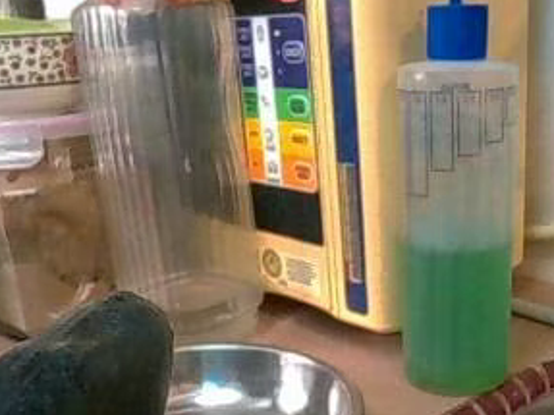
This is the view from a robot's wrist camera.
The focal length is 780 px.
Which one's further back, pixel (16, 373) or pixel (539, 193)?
Checking pixel (16, 373) against pixel (539, 193), the farther from the camera turns out to be pixel (539, 193).

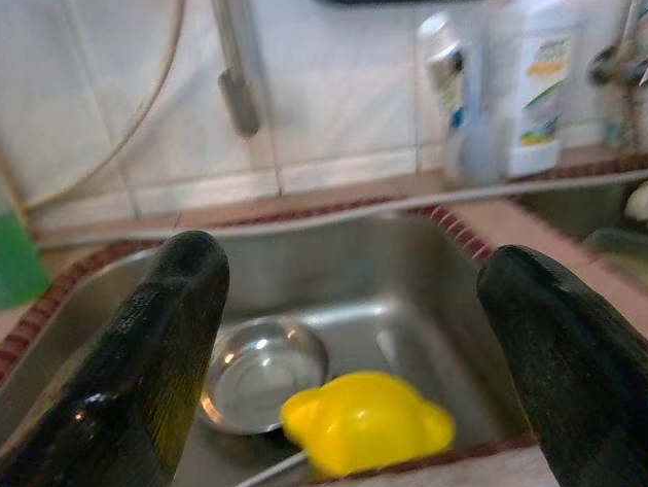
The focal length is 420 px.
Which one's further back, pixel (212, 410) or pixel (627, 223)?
Checking pixel (212, 410) against pixel (627, 223), the farther from the camera turns out to be pixel (627, 223).

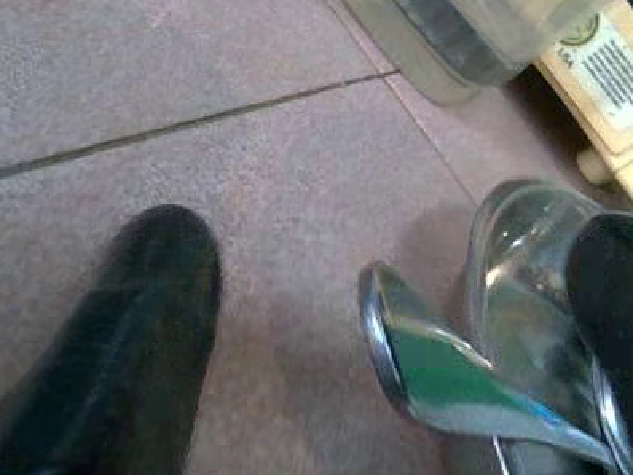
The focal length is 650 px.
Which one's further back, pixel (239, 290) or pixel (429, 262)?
Checking pixel (239, 290) against pixel (429, 262), the farther from the camera turns out to be pixel (429, 262).

